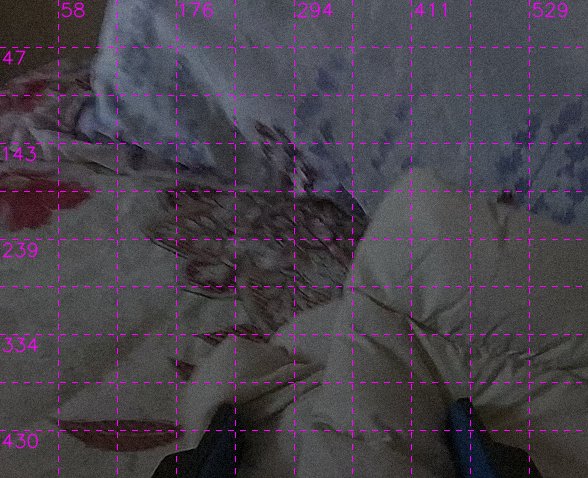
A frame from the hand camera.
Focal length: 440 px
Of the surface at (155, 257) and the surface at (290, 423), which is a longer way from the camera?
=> surface at (155, 257)
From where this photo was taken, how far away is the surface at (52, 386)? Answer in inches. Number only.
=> 4.9
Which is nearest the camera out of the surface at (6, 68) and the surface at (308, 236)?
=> surface at (308, 236)
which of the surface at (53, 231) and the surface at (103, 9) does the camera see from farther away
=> surface at (103, 9)
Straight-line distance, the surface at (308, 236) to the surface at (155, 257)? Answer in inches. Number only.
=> 2.7
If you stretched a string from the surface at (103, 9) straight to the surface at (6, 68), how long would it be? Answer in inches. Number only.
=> 6.9
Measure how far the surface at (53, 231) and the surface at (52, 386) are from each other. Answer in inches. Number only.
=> 3.1
